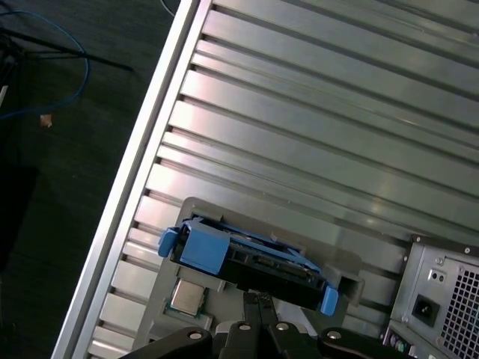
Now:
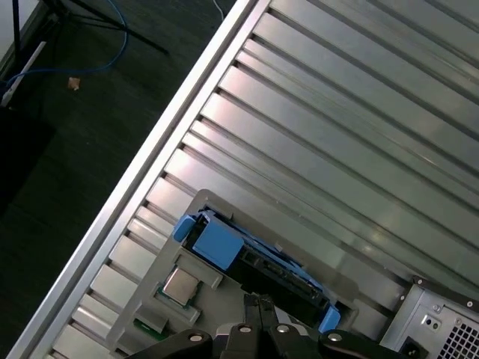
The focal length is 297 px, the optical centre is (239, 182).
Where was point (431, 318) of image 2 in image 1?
[436, 272]
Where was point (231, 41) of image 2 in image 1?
[183, 46]
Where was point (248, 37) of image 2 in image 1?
[199, 38]
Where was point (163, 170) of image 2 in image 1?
[145, 187]
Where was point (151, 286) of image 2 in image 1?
[159, 303]
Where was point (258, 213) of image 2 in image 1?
[247, 208]
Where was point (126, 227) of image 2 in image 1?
[122, 252]
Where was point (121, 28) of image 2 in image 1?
[80, 55]
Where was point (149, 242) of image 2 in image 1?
[148, 261]
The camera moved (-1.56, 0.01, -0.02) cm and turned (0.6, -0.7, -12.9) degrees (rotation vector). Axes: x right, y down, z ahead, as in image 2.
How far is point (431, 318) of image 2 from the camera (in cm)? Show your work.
Same point in image 1: (436, 272)
Lens distortion: small
With the camera's turn undone = (436, 272) rotated by (-0.6, 0.7, 12.9) degrees = (416, 319)
Disparity in x = 416 - 431 = -15 px
Pixels from centre = 416 - 239 = 177 px
Depth = (focal length * move right - pixels from centre * move ahead) / disparity = (297 * (-1.56) - 177 * (-0.02)) / (-15) = (-463.32 - (-3.54)) / (-15) = -459.78 / (-15) = 30.7 cm
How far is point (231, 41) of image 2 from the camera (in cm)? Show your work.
Same point in image 1: (183, 46)
Lens distortion: small
With the camera's turn undone = (183, 46) rotated by (-0.6, 0.7, 12.9) degrees = (218, 41)
Disparity in x = 218 - 231 = -13 px
Pixels from centre = 218 - 239 = -21 px
Depth = (focal length * move right - pixels from centre * move ahead) / disparity = (297 * (-1.56) - (-21) * (-0.02)) / (-13) = (-463.32 - 0.42) / (-13) = -463.74 / (-13) = 35.7 cm
